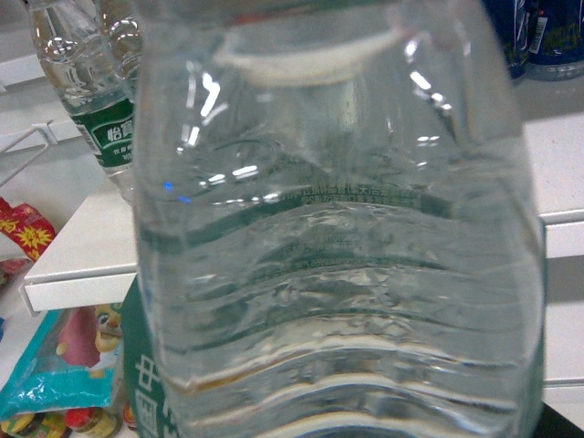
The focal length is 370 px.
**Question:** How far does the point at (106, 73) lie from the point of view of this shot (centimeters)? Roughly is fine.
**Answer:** 31

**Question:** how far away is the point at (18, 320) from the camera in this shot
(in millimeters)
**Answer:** 677

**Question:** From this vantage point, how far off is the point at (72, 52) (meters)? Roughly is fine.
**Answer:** 0.29

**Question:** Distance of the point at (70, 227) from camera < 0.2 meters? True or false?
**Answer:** False

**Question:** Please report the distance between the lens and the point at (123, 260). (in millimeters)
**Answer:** 343

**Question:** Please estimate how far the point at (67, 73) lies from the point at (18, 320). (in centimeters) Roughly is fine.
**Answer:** 59

